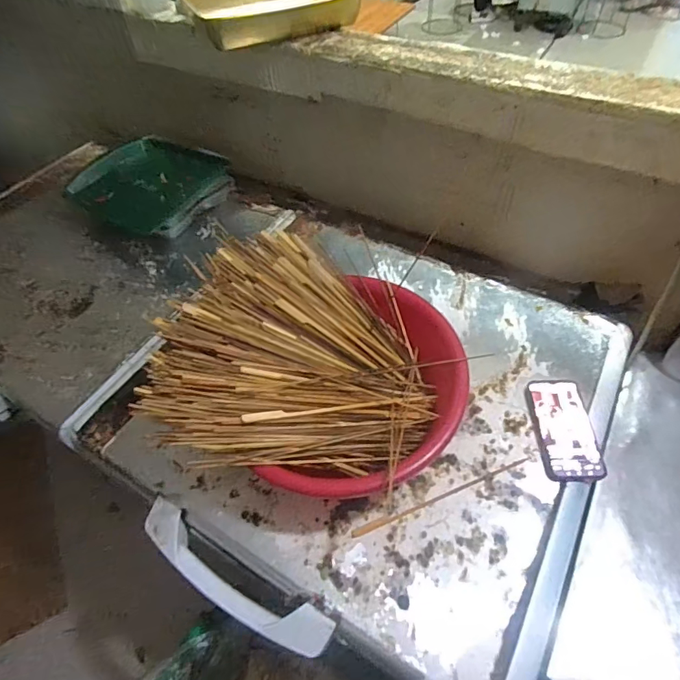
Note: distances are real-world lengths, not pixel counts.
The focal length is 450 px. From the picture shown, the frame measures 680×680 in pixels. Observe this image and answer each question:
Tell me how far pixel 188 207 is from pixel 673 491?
3.614ft

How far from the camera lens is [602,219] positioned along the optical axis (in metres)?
0.753

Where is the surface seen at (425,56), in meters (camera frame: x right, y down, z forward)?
(0.143, -0.474, 0.738)

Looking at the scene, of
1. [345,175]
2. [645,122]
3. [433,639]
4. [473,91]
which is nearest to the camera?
[433,639]

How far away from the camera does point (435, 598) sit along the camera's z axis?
1.879 ft

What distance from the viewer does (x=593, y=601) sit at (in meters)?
0.636

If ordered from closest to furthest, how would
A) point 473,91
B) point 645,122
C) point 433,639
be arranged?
point 433,639 → point 645,122 → point 473,91

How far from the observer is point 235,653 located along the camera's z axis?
93.9cm

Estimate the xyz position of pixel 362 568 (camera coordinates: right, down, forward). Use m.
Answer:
(0.030, 0.303, 0.599)

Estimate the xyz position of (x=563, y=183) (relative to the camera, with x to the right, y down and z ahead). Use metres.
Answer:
(0.380, -0.266, 0.751)

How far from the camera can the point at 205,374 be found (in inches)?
22.28

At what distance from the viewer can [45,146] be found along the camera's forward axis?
1446 millimetres

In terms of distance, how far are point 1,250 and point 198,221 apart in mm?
441

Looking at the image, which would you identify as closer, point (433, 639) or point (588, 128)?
point (433, 639)

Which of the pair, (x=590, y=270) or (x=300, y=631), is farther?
(x=590, y=270)

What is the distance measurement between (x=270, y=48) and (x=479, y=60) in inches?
14.96

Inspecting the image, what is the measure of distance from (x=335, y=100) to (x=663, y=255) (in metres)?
0.645

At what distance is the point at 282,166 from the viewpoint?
104.3 centimetres

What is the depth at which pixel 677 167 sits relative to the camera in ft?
2.062

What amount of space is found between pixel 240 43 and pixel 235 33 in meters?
0.017

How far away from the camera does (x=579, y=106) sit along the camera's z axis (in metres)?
0.639

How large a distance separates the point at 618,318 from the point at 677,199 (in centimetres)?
23.8
